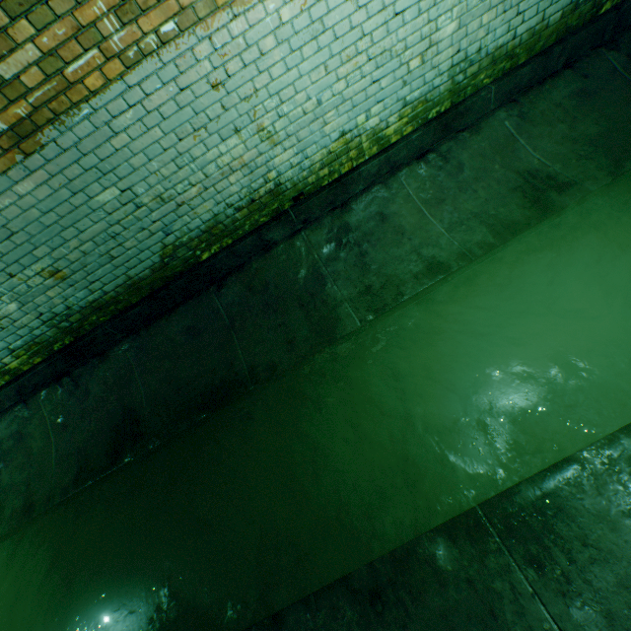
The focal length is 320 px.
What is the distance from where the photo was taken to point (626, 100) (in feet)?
10.7

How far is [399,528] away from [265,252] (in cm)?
290

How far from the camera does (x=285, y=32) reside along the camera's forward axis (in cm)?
247

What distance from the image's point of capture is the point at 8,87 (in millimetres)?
2121

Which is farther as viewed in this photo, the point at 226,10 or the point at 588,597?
the point at 226,10

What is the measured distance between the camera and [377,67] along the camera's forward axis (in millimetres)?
2898

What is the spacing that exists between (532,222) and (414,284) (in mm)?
1240

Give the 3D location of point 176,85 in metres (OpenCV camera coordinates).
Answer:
(-1.08, -1.79, 2.46)

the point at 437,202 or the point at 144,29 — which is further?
the point at 437,202

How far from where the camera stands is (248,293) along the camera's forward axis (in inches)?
143

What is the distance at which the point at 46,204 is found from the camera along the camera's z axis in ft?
8.81

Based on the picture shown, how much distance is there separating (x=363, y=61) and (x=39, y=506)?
5494 mm

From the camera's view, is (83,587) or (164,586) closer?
(164,586)

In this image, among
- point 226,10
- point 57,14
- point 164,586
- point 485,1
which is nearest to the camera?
point 57,14

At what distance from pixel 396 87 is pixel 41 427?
215 inches

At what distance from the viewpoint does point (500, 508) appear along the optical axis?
6.56ft

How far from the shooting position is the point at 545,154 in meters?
3.29

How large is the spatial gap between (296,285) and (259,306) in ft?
1.56

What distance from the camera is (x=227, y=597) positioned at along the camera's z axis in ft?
7.88

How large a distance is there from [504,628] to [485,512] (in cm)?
54

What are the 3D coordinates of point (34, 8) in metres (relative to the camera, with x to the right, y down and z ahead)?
(-1.72, -1.87, 1.92)

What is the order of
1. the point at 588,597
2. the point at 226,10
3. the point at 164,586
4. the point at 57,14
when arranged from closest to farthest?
1. the point at 588,597
2. the point at 57,14
3. the point at 226,10
4. the point at 164,586

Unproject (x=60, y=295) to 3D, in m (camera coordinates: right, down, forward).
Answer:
(-2.66, -0.21, 3.29)
